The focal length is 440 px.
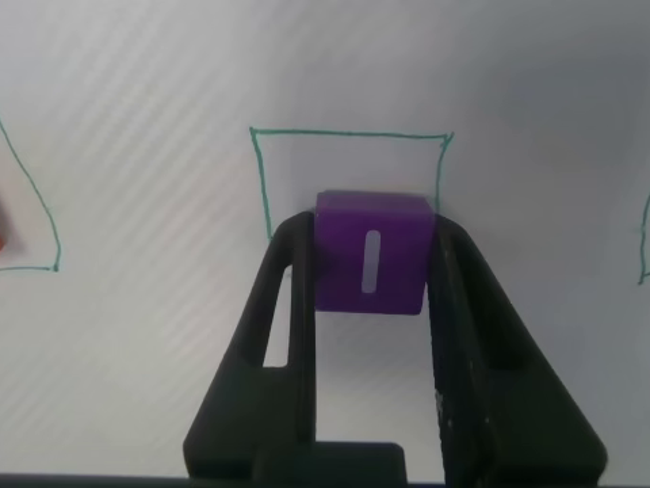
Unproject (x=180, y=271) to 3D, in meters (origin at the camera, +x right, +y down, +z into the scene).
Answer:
(-0.044, 0.008, 0.135)

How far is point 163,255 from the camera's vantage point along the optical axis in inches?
5.21

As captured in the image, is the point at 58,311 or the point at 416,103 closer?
the point at 416,103

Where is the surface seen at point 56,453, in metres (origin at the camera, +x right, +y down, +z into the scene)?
(-0.104, 0.081, 0.169)

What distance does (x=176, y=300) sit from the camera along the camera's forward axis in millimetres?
139

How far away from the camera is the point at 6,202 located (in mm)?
125

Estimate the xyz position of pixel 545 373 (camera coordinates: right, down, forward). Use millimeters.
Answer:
(39, 23, 76)

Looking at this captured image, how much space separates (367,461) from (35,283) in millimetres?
124

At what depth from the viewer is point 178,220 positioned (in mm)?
127

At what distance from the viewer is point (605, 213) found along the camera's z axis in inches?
4.95

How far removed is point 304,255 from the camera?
0.105m

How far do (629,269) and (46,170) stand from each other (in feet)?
0.569

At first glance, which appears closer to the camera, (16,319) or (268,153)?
(268,153)

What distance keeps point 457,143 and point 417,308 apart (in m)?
0.046

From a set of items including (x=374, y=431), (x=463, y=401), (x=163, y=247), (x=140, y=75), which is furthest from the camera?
(x=374, y=431)

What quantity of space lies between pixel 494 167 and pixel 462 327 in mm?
55

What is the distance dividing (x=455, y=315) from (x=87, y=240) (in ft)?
0.348

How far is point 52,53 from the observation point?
10.8cm

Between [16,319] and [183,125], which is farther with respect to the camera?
[16,319]

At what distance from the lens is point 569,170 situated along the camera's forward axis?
12.0cm

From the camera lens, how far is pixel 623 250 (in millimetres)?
131

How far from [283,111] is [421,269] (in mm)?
54

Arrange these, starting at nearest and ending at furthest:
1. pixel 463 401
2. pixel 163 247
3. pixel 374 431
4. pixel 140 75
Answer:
pixel 463 401 < pixel 140 75 < pixel 163 247 < pixel 374 431
